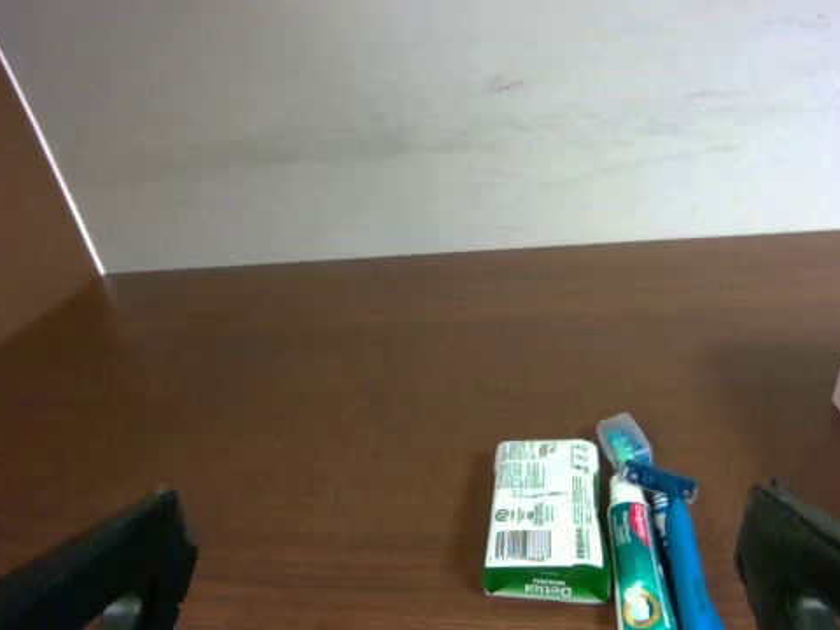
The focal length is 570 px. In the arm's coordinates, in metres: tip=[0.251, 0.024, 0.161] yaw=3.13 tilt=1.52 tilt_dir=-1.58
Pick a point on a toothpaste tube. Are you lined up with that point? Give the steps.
Toothpaste tube: at (636, 574)
Going straight down, the gripper lands: below the image
Gap right in the image ~ 0.059 m
Gap up in the image ~ 0.097 m
Image right, in the arm's axes = (cos(yaw), sin(yaw)) = (cos(3.13), sin(3.13)) = (-1.000, 0.012)
Image up, in the arm's axes = (-sin(yaw), cos(yaw)) = (-0.012, -1.000)
Move = gap right * image right + gap up * image up = 0.059 * (-1.000, 0.012) + 0.097 * (-0.012, -1.000) = (-0.060, -0.096) m
Goal = tip + move = (0.251, 0.024) + (-0.060, -0.096) = (0.191, -0.072) m
Length of the move = sqrt((-0.060)**2 + (-0.096)**2) = 0.113 m
Lined up (within 0.02 m)? 0.113 >= 0.02, so no
